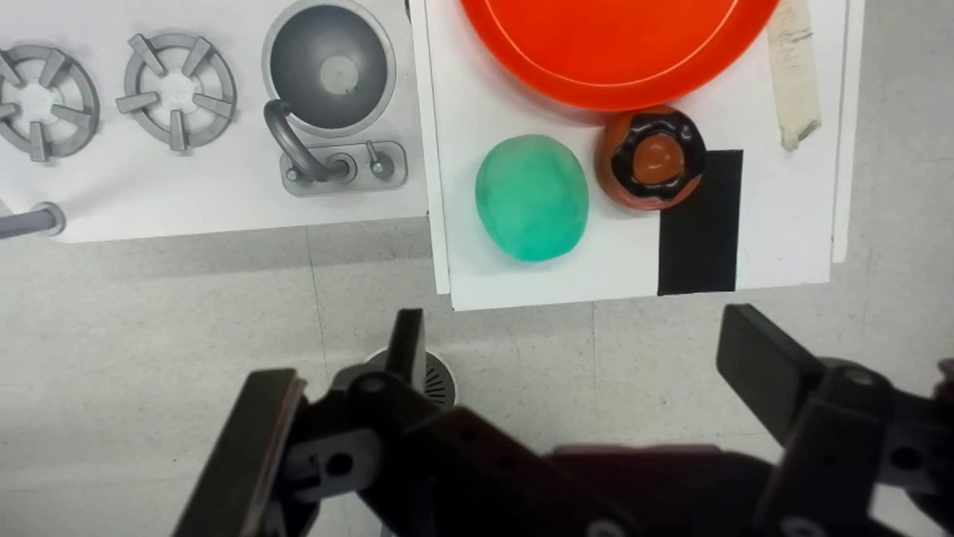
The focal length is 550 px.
**How wide is the pee plush toy from the gripper's point of view (cm)?**
A gripper closing on the pee plush toy needs an opening of about 6.0 cm.

**depth of the pee plush toy
[cm]**
The distance between the camera and the pee plush toy comes out to 27.9 cm.

**How far is it from the white cabinet at (625, 261) over to the orange plate at (625, 45) (cm)?**
The estimated distance from the orange plate to the white cabinet is 12.7 cm.

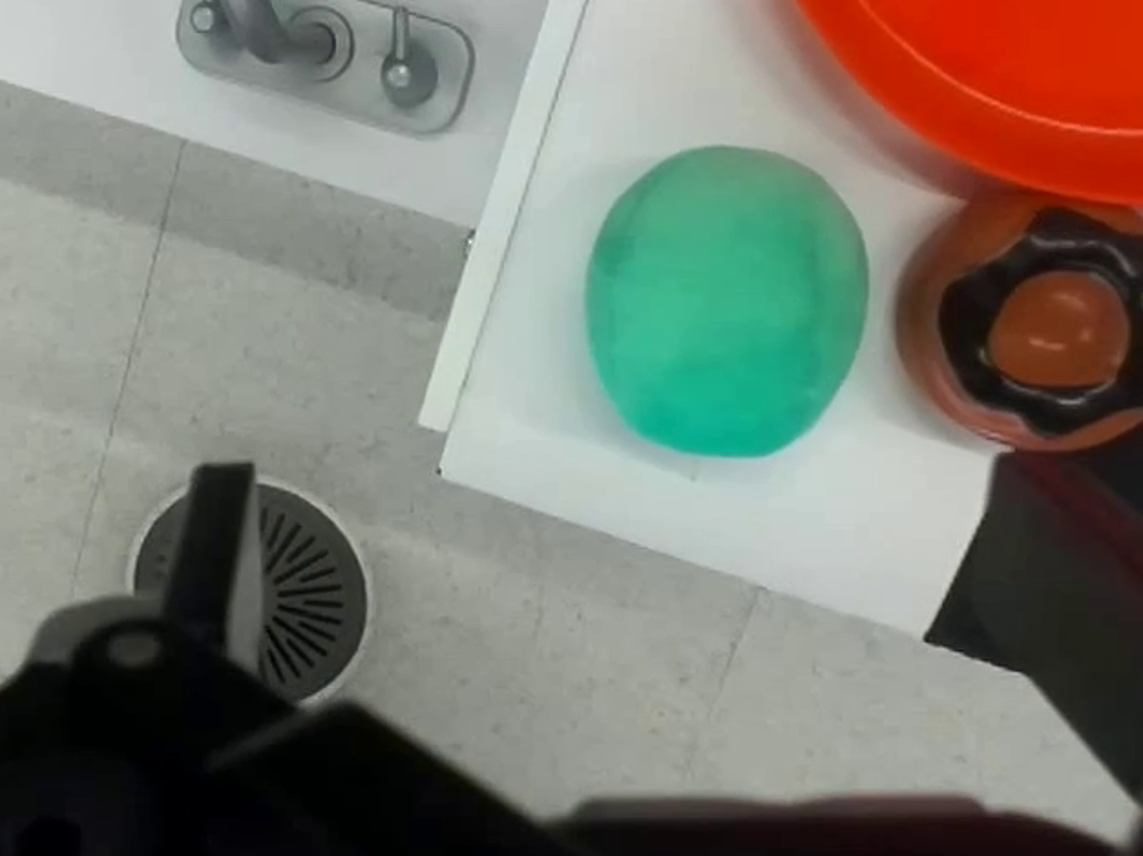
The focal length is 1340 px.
**depth of the pee plush toy
[cm]**
The distance between the camera and the pee plush toy comes out to 27.8 cm.

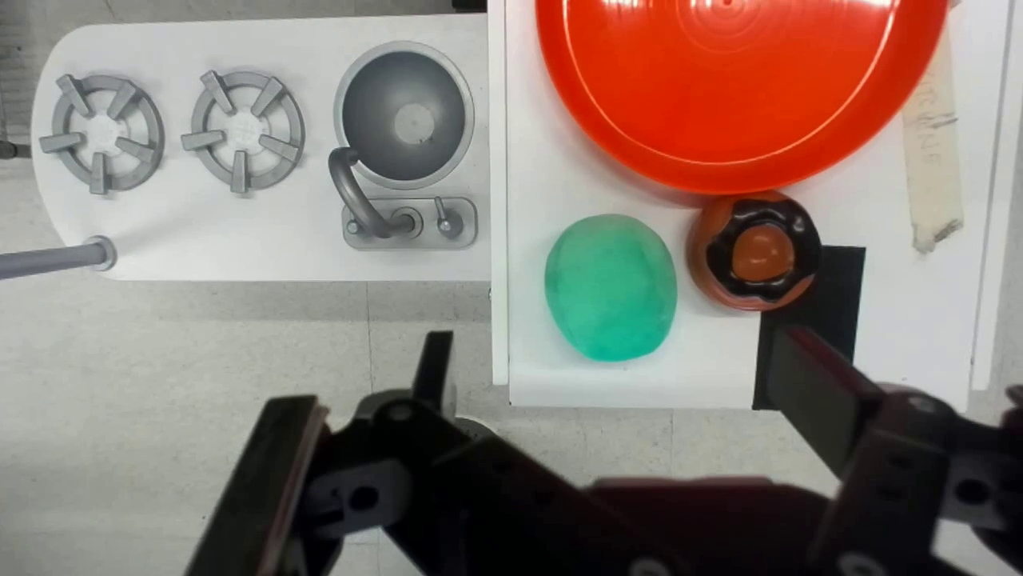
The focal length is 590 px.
**depth of the orange plate
[cm]**
The distance between the camera and the orange plate comes out to 28.6 cm.

